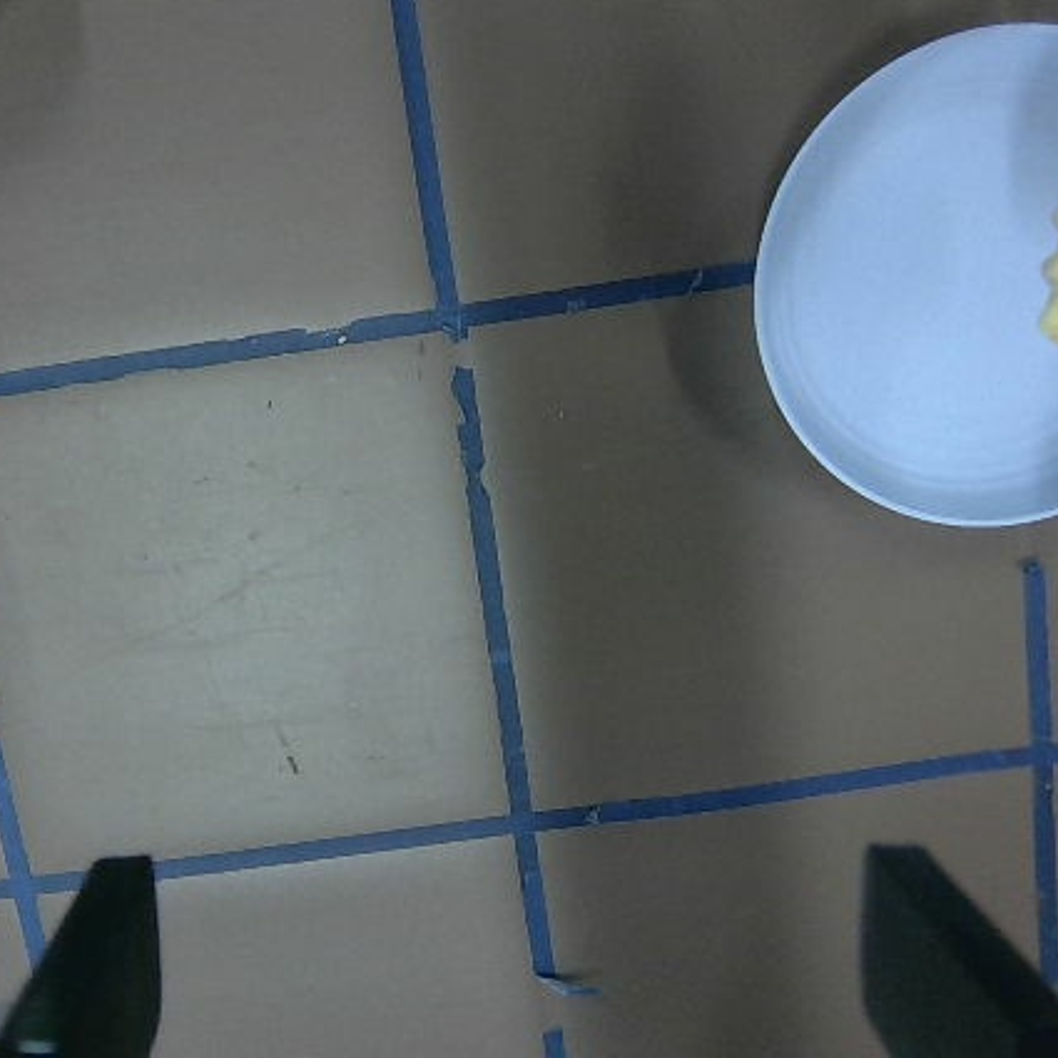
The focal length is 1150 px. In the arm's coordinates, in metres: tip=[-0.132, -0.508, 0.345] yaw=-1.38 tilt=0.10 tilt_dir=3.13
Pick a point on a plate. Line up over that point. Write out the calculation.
Plate: pixel (914, 372)
Spot straight below the gripper: (455, 436)
Error right in the picture ≈ 0.195 m
Error up in the picture ≈ 0.028 m
Picture right, in the arm's axes = (cos(yaw), sin(yaw)) = (cos(-1.38), sin(-1.38)) = (0.190, -0.982)
Picture up, in the arm's axes = (-sin(yaw), cos(yaw)) = (0.982, 0.190)
Move = error right × picture right + error up × picture up = 0.195 × (0.190, -0.982) + 0.028 × (0.982, 0.190) = (0.065, -0.186) m
Target = tip + move = (-0.132, -0.508) + (0.065, -0.186) = (-0.067, -0.694) m
Distance to move = √(0.065² + (-0.186)²) = 0.197 m
Lined up before the move (within 0.02 m)? 0.197 ≥ 0.02, so no
